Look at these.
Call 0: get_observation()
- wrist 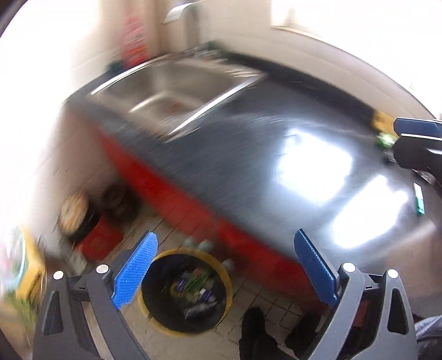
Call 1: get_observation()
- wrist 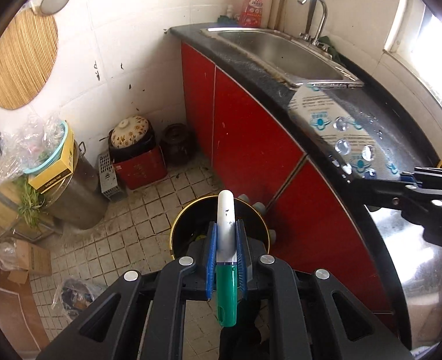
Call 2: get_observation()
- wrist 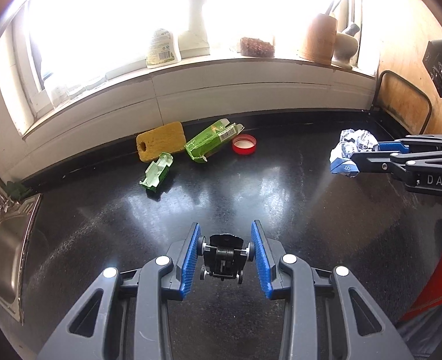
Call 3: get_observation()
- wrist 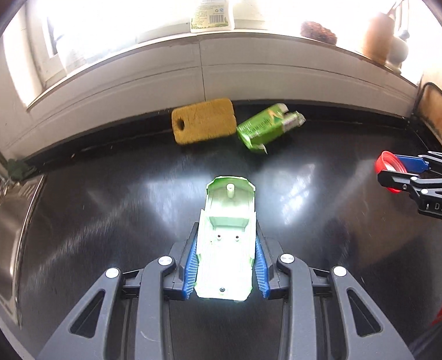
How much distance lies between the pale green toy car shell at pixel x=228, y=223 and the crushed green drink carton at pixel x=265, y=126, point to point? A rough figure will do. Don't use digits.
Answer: Seven inches.
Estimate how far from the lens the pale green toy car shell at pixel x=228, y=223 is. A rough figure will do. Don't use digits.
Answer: Four inches.
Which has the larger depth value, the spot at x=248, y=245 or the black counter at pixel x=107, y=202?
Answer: The black counter at pixel x=107, y=202.
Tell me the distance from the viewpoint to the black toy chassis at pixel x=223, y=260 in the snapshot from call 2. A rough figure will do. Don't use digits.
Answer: Four inches.
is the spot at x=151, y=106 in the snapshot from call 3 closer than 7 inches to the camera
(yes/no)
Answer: No.
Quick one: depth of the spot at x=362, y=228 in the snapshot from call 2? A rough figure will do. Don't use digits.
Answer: Nine inches.
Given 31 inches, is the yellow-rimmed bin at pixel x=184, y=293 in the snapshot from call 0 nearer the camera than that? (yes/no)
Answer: Yes.
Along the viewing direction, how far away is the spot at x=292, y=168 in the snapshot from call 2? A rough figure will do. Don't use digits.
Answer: Thirteen inches.
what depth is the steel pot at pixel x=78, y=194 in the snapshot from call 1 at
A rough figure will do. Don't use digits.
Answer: Twenty-six inches.
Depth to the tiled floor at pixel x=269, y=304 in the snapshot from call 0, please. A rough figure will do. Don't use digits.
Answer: Twenty-nine inches.
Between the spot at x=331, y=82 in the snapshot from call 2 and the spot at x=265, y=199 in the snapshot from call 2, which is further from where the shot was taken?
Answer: The spot at x=331, y=82 in the snapshot from call 2.
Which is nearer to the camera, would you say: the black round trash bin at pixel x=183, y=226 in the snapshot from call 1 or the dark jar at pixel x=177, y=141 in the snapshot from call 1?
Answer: The black round trash bin.
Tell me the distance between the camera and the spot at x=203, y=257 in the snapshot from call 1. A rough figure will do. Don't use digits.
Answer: Three inches.
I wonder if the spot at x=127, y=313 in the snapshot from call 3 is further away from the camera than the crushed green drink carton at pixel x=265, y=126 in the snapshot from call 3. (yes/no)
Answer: No.
